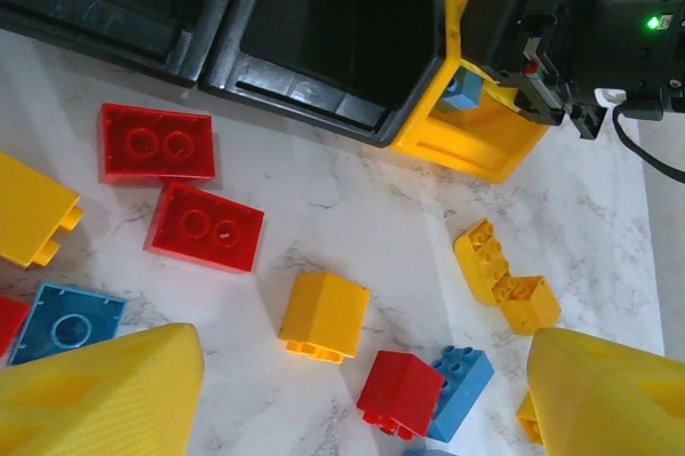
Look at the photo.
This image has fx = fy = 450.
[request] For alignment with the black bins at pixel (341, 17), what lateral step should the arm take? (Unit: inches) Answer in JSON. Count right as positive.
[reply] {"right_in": -0.8}
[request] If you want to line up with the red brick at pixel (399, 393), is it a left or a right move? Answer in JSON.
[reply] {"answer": "right"}
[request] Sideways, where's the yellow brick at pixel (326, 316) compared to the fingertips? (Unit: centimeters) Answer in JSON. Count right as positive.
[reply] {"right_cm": -2.1}
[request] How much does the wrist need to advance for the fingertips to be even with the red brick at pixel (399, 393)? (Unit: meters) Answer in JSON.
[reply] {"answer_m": 0.102}
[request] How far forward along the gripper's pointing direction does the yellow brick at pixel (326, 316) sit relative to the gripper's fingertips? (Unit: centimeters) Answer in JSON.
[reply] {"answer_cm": 10.7}
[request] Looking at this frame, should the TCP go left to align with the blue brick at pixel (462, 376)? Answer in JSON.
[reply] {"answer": false}
